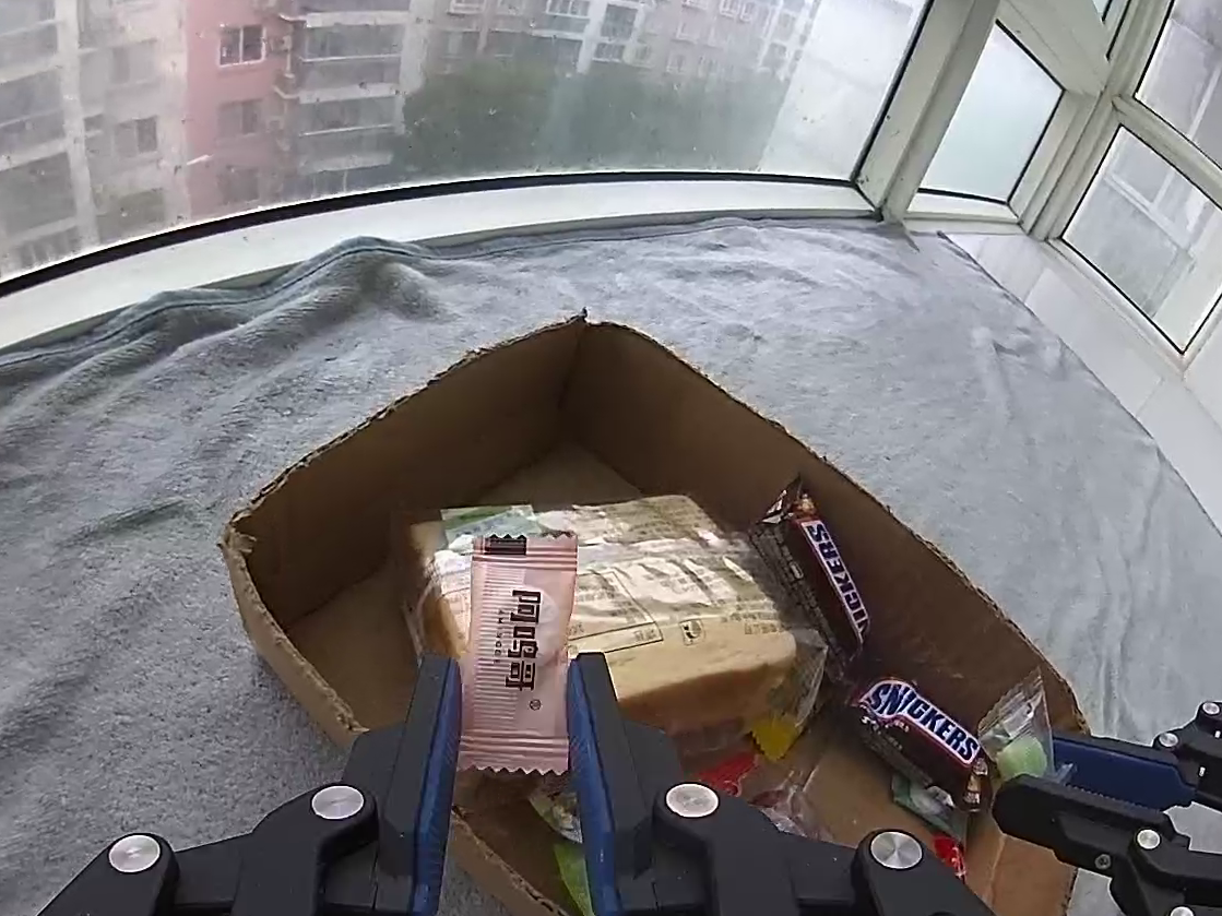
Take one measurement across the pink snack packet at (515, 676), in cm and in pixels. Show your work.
True size ≈ 4.8 cm
Opposite edges: (512, 769), (522, 536)
Size in the image = √((522 - 512)² + (769 - 536)²) = 233 px
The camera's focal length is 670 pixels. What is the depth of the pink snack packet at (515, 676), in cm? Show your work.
Depth = focal length · true size / size in the image = 670 · 4.8 / 233 = 13.8 cm
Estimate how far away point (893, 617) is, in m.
0.220
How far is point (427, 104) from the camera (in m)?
0.336
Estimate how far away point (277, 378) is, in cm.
28.2
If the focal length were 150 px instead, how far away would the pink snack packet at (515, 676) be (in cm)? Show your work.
Depth = focal length · true size / size in the image = 150 · 4.8 / 233 = 3.1 cm
